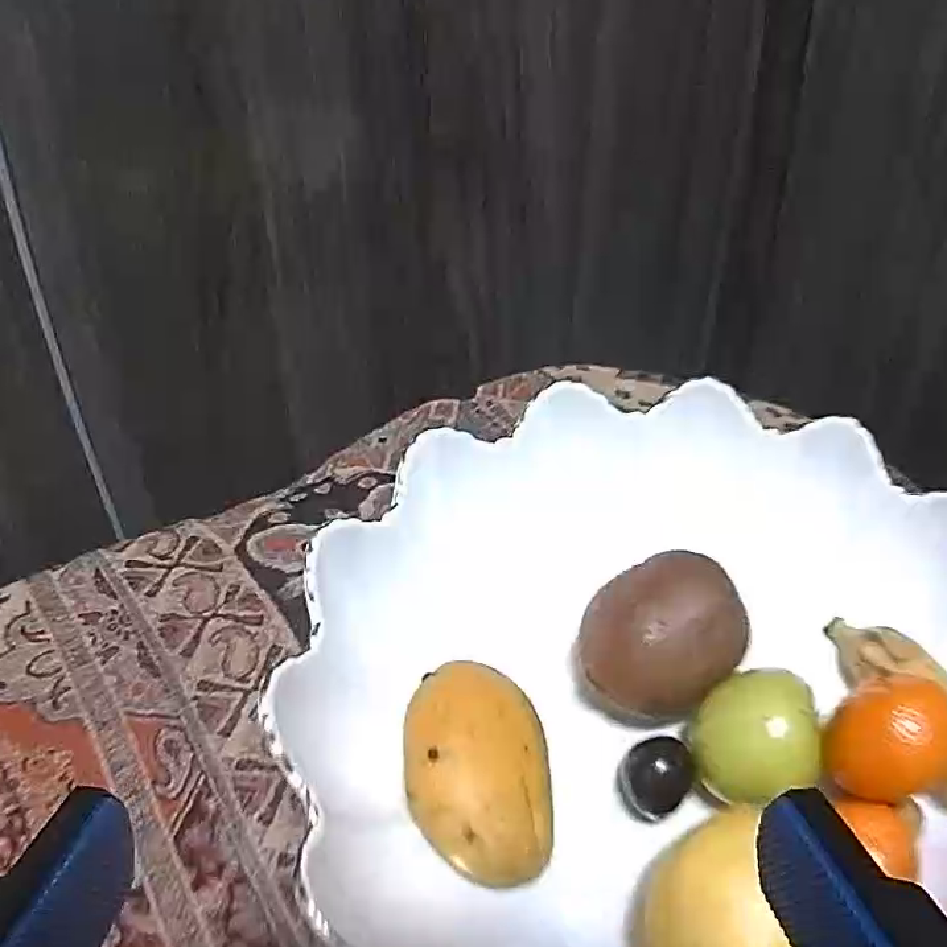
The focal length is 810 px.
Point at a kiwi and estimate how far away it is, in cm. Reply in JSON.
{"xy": [661, 631], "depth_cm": 26.5}
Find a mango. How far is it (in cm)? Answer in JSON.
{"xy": [478, 771], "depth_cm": 24.0}
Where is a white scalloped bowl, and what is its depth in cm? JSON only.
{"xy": [399, 534], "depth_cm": 29.2}
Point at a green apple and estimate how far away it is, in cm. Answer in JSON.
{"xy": [758, 735], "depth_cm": 23.9}
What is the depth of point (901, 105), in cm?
35.0
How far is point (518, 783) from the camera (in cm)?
24.3
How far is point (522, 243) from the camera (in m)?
0.439
